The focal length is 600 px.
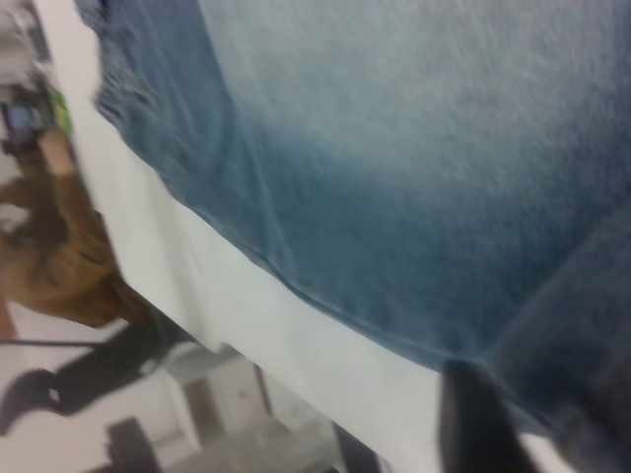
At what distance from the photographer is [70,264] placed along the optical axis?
4.900 ft

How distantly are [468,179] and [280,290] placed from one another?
17.1cm

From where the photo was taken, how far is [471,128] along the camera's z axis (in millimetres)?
172

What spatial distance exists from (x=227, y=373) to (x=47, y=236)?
3.052 feet

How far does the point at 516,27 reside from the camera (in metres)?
0.151

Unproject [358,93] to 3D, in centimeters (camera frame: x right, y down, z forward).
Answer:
(1.7, -5.2, 21.0)

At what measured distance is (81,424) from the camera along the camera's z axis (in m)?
2.223

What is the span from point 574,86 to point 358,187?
0.096 metres

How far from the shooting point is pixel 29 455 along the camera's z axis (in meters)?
2.166

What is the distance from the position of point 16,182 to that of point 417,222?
5.416 ft

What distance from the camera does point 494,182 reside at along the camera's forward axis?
0.562 ft

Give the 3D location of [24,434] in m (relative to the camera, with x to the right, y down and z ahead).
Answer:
(-1.013, 0.679, 2.139)

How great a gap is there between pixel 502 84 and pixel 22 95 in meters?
1.607

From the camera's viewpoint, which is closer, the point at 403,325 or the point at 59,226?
the point at 403,325

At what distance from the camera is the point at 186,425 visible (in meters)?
2.319

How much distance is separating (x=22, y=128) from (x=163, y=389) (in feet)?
3.917

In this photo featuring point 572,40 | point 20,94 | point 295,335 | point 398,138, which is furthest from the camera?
point 20,94

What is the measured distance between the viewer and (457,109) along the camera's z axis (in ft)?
0.571

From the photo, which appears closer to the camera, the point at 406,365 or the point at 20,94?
the point at 406,365

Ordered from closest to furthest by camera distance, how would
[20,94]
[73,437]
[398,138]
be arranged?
[398,138], [20,94], [73,437]

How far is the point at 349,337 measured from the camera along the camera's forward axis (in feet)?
0.919

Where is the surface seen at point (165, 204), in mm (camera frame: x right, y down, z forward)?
(-116, -30, 479)

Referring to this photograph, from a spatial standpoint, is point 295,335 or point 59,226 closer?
point 295,335
